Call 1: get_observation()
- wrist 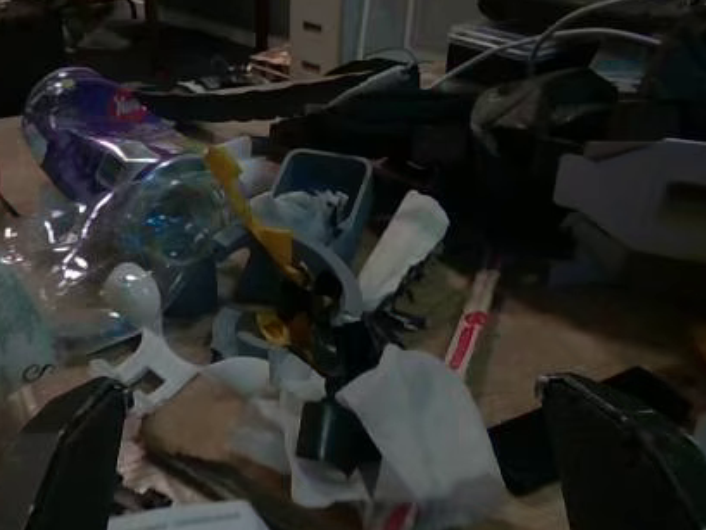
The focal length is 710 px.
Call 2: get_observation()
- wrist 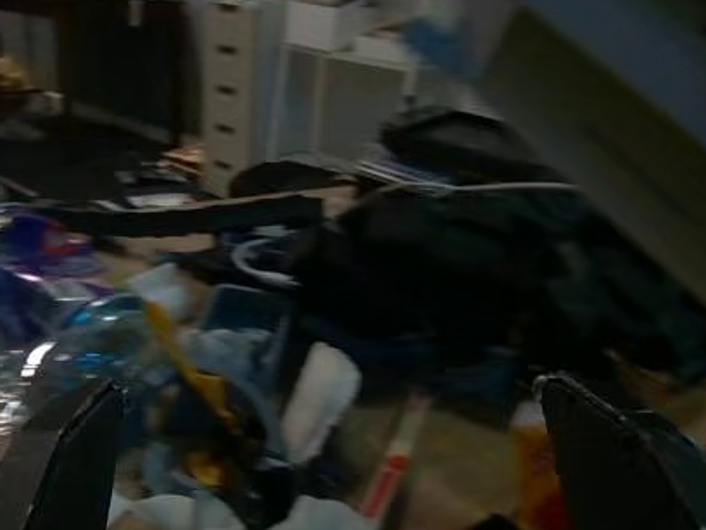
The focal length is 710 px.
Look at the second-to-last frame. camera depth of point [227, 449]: 23.9 cm
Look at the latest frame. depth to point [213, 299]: 39.8 cm
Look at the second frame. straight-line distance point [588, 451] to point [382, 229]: 28.9 cm
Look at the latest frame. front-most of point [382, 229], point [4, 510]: point [4, 510]
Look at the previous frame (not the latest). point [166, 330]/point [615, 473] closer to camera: point [615, 473]
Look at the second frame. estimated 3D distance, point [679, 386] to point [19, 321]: 32.1 cm
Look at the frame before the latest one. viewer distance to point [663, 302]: 35.7 cm
